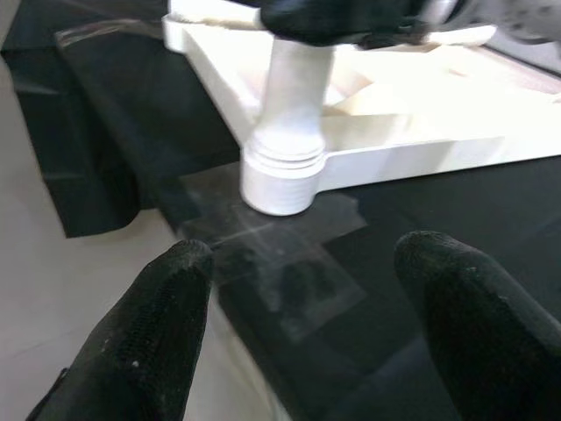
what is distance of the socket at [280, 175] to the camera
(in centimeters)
22.2 centimeters.
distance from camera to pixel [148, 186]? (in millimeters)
258 millimeters.
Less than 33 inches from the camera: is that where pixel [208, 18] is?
Yes.
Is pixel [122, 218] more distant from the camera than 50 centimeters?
Yes.
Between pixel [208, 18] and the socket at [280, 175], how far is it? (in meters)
0.259 meters.
